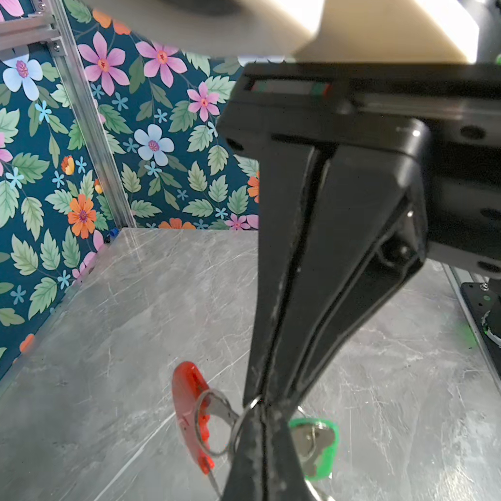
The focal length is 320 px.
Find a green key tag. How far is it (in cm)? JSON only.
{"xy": [310, 428], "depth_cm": 10.8}
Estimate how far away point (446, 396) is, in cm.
43.8
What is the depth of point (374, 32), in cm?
7.5
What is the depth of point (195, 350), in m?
0.516
